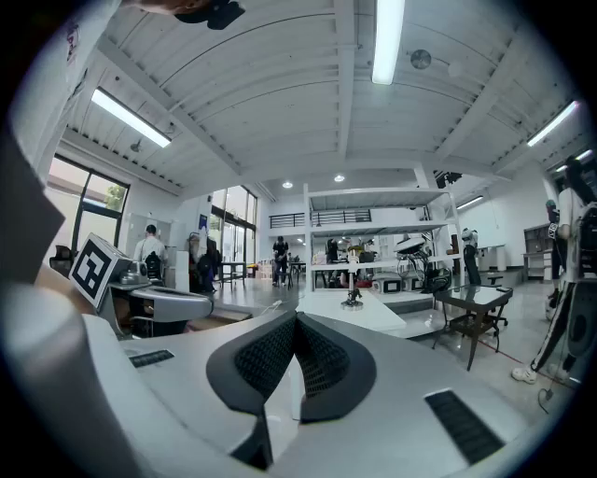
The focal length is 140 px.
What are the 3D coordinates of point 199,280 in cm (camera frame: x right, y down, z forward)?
(-249.5, 104.9, 297.8)

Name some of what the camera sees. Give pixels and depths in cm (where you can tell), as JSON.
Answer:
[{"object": "white table", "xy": [374, 313], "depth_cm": 70.7}, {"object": "dark glass-topped side table", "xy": [477, 300]}]

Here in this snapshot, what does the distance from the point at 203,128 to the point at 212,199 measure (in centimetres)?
290.5

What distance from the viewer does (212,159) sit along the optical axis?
2.066 metres

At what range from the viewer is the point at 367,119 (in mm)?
1428

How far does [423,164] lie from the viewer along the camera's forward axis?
1.793 metres

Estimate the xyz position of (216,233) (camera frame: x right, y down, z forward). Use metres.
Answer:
(-2.869, -0.155, 4.456)

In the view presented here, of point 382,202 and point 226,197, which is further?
point 226,197

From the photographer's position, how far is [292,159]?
2.270 meters

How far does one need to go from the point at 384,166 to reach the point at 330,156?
94.2 cm

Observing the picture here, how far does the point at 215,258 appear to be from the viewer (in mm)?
3512

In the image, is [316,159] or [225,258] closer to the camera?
[316,159]

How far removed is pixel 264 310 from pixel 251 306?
10.69 inches

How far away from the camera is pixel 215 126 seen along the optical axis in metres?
1.434

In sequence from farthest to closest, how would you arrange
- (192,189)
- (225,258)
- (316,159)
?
(225,258), (192,189), (316,159)

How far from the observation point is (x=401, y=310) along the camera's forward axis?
1.663 m

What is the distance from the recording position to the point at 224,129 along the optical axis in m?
1.519

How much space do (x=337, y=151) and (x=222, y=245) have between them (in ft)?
15.180
